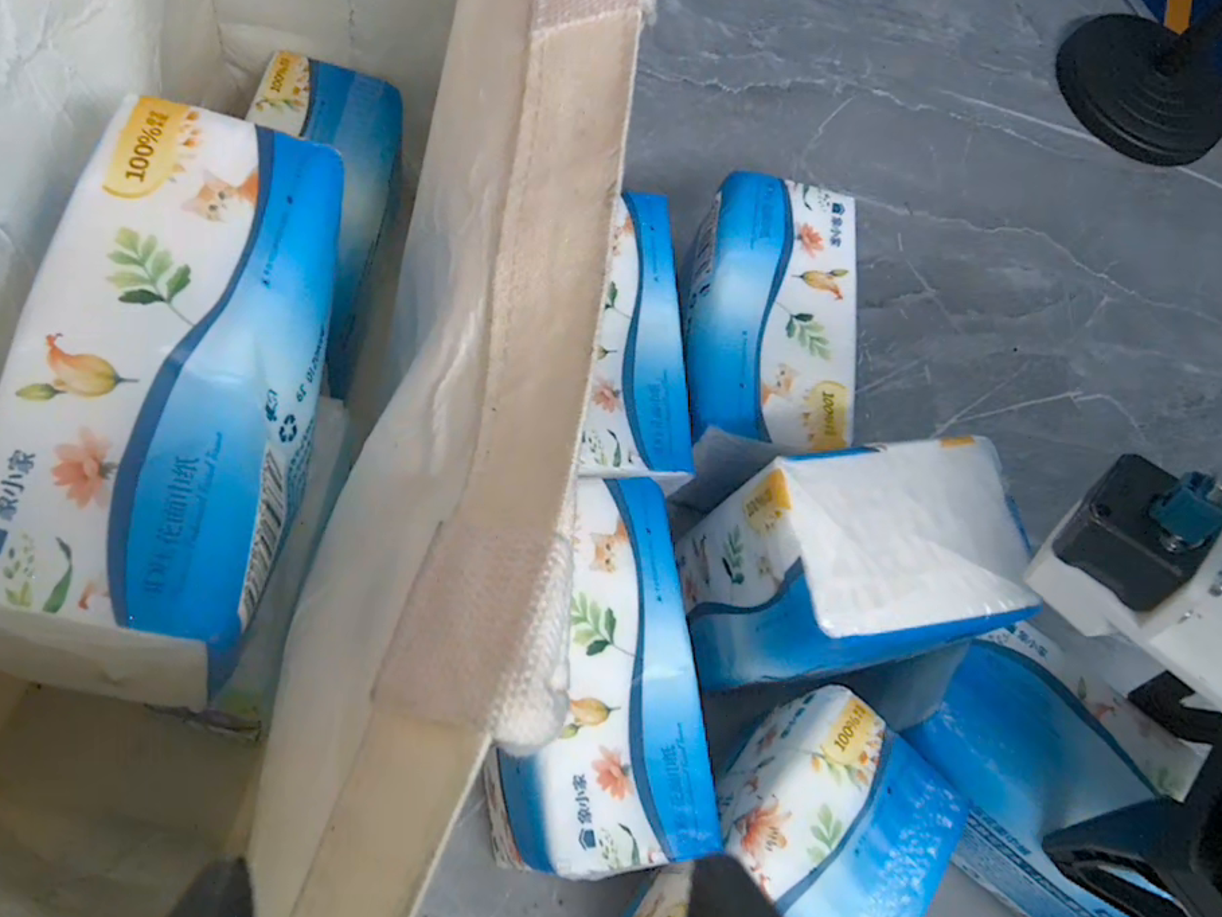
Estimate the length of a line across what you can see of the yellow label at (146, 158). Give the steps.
Real size: about 3.0 cm
Edges: (125, 198), (178, 103)
Size in the image = sqrt((178 - 125)^2 + (198 - 103)^2) = 109 px
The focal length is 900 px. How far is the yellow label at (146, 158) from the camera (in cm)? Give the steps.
Distance from the camera = focal length * real size / size in the image = 900 * 3.0 / 109 = 24.8 cm
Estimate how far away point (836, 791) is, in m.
0.333
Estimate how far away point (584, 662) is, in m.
0.342
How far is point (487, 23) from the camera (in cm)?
27.3
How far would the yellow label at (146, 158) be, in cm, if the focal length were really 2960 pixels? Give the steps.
Distance from the camera = focal length * real size / size in the image = 2960 * 3.0 / 109 = 81.5 cm
